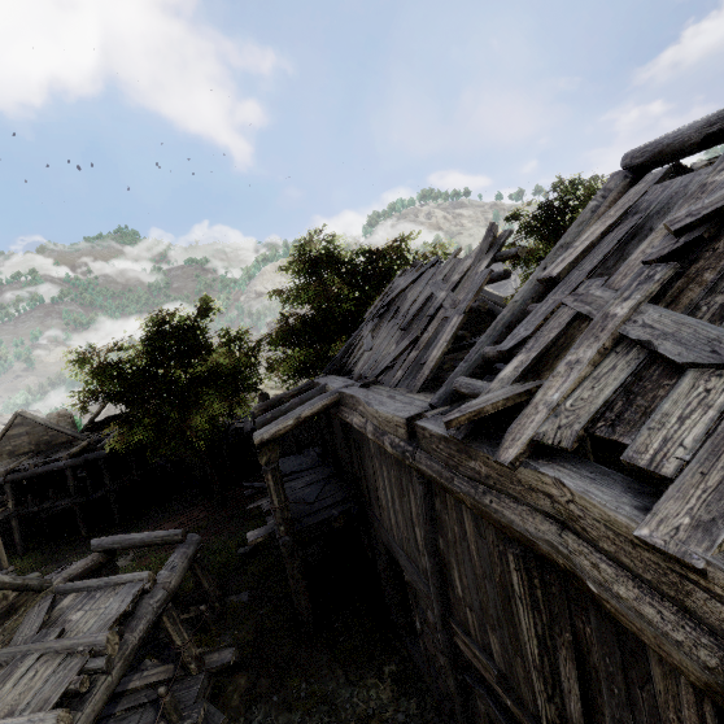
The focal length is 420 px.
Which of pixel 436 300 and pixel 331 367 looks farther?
pixel 331 367

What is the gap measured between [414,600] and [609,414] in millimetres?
6242

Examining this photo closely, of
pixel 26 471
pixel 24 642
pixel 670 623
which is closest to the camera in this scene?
pixel 670 623

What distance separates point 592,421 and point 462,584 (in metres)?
3.29

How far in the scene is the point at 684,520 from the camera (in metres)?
2.35

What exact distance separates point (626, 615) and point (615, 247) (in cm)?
424

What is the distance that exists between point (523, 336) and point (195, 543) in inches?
453

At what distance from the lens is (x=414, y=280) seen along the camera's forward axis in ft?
44.2

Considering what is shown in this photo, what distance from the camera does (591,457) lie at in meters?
6.70

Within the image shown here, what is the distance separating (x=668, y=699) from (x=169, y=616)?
10.4m

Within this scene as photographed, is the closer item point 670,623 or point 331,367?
point 670,623

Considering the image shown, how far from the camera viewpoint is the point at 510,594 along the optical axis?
14.2 ft

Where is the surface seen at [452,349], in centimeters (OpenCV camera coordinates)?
(269, -36, 1244)

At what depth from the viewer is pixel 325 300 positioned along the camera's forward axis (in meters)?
19.9

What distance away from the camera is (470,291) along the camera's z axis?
30.3ft

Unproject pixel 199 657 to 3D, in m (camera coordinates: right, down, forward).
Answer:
(-3.96, 7.19, 10.06)

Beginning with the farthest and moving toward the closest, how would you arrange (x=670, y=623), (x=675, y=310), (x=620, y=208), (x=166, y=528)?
1. (x=166, y=528)
2. (x=620, y=208)
3. (x=675, y=310)
4. (x=670, y=623)

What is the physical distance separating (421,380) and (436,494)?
10.2 feet

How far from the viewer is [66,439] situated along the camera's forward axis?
2841 centimetres

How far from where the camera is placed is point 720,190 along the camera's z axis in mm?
4416

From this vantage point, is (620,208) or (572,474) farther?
(620,208)

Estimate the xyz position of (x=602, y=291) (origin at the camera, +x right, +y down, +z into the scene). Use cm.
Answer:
(264, -77, 458)

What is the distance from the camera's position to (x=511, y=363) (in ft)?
15.9
